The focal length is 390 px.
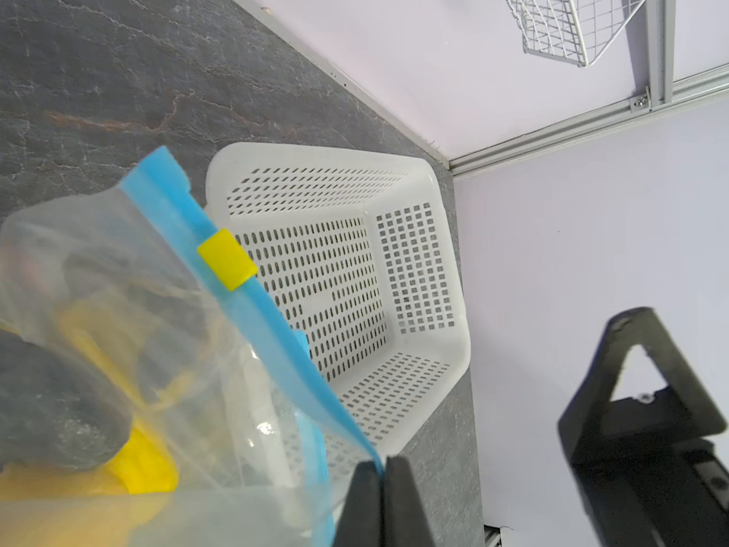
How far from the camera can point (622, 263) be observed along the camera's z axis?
701 millimetres

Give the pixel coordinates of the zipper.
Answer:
(164,192)

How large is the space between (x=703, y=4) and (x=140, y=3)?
0.662m

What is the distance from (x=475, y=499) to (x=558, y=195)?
1.865 feet

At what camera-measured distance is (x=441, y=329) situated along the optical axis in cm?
52.8

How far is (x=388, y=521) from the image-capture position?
0.073 meters

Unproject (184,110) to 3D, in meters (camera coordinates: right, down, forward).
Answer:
(-0.161, -0.138, 0.349)

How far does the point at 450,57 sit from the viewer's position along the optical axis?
1.838 feet

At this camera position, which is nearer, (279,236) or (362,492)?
(362,492)

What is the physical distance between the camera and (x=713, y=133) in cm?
63.7

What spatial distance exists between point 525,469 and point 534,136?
2.056 feet

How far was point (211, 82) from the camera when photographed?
0.374 metres

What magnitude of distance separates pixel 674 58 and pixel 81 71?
77.9cm

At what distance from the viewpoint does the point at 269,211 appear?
1.277 feet

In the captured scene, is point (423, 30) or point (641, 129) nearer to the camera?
point (423, 30)

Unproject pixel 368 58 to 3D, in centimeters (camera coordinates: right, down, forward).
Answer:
(0.7, -28.8, 54.9)

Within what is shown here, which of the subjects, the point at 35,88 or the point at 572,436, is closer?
the point at 572,436

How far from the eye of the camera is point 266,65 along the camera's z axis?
432 mm
